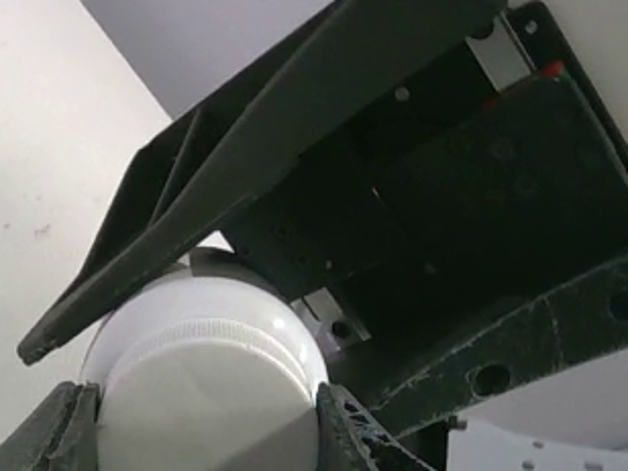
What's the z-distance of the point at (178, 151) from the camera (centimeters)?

21.2

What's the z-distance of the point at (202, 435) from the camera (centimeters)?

13.3

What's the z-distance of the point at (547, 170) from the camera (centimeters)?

18.7

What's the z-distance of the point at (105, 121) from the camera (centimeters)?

55.2

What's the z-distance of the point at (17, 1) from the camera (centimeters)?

53.3

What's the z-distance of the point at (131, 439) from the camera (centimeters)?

10.6

